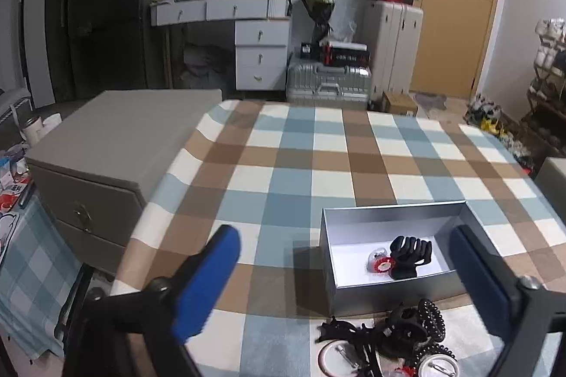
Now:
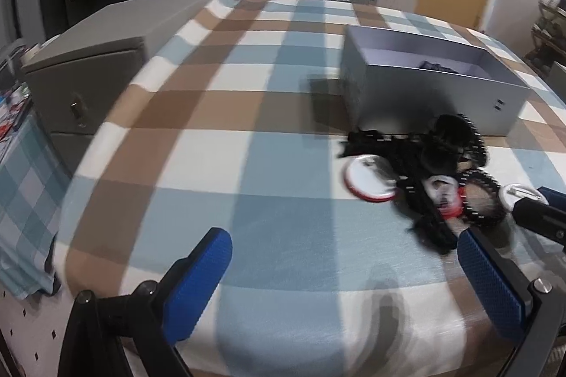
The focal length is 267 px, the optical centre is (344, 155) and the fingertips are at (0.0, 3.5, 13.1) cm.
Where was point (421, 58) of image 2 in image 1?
[396, 231]
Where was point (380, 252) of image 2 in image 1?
out of view
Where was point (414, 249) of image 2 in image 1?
out of view
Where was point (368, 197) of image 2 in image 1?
out of view
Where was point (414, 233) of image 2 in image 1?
out of view
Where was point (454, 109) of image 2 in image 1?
[419, 294]
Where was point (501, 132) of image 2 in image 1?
[465, 291]
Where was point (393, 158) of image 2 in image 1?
[359, 347]
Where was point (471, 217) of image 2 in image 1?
out of view
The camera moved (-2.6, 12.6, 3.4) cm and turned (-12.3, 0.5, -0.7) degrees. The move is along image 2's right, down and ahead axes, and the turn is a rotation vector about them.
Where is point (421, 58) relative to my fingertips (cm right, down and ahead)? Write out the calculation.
Match in image 1: (396, 231)
Lens distortion: too large to triangulate
Estimated depth ≈ 28.4 cm
Right of the camera ≈ 8.9 cm
Down from the camera ≈ -11.2 cm
Offset = (right, down, depth) − fingertips = (8.9, -11.2, 28.4) − (0.0, 3.5, 13.1) = (8.9, -14.7, 15.3) cm
Would the fingertips close on that exact spot? no
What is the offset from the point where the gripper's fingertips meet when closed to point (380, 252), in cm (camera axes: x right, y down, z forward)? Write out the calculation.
Match in image 1: out of view, so can't triangulate
Estimated depth ≈ 15.0 cm
Right of the camera ≈ 2.2 cm
Down from the camera ≈ 5.8 cm
Offset = (right, down, depth) − fingertips = (2.2, 5.8, 15.0) − (0.0, 3.5, 13.1) = (2.2, 2.3, 1.9) cm
Would the fingertips close on that exact spot? no
